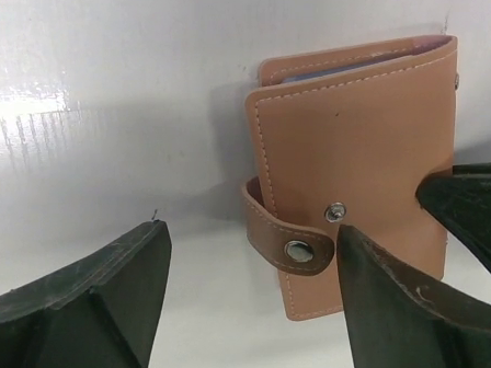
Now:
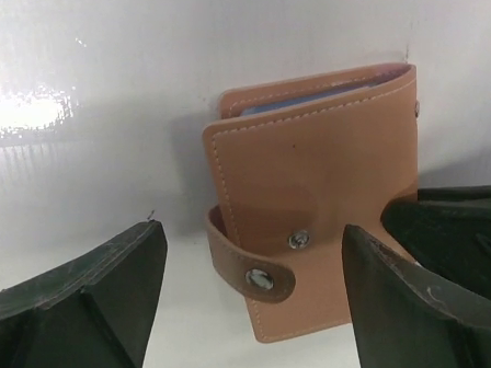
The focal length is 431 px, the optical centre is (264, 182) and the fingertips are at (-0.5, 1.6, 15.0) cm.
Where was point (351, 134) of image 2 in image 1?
[393, 104]
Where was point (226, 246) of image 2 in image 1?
[264, 218]
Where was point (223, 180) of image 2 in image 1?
[263, 149]
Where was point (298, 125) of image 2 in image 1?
[342, 93]
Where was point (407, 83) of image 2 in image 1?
[448, 53]
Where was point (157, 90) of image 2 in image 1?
[195, 59]
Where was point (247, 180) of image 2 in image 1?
[290, 149]
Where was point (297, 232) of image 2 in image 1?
[334, 205]
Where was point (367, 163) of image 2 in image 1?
[408, 135]
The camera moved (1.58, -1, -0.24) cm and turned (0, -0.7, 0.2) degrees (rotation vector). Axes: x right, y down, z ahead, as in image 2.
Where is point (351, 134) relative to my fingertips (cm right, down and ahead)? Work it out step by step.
Same point in image 1: (393, 104)
Lens distortion: small
Without the rotation = (393, 104) rotated by (0, 0.7, -0.2) degrees = (398, 103)
Disparity in x = 398 - 351 = 47 px
Pixels from centre = 398 - 264 = 134 px
Depth = (focal length * move right - pixels from centre * move ahead) / disparity = (431 * 1.58 - 134 * (-0.24)) / 47 = (680.98 - (-32.16)) / 47 = 713.14 / 47 = 15.2 cm
Right of the camera = (x - centre x) * depth / focal length = (351 - 264) * 15.2 / 431 = 3.1 cm
Down from the camera = (y - centre y) * depth / focal length = (134 - 182) * 15.2 / 431 = -1.7 cm
From the fingertips = (right, down, depth) - fingertips = (3.1, -1.7, 15.2) - (-0.5, 1.6, 15.0) = (3.6, -3.3, 0.2) cm
If I closed now, would that point be between the fingertips? no
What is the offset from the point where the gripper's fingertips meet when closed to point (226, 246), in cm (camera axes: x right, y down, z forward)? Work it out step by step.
Same point in image 1: (264, 218)
Lens distortion: small
Without the rotation = (264, 218) rotated by (0, 0.7, -0.2) degrees = (269, 218)
Disparity in x = 269 - 226 = 43 px
Pixels from centre = 269 - 264 = 5 px
Depth = (focal length * move right - pixels from centre * move ahead) / disparity = (431 * 1.58 - 5 * (-0.24)) / 43 = (680.98 - (-1.2)) / 43 = 682.18 / 43 = 15.9 cm
Right of the camera = (x - centre x) * depth / focal length = (226 - 264) * 15.9 / 431 = -1.4 cm
Down from the camera = (y - centre y) * depth / focal length = (246 - 182) * 15.9 / 431 = 2.4 cm
From the fingertips = (right, down, depth) - fingertips = (-1.4, 2.4, 15.9) - (-0.5, 1.6, 15.0) = (-0.9, 0.8, 0.9) cm
If I closed now, would that point be between the fingertips? maybe
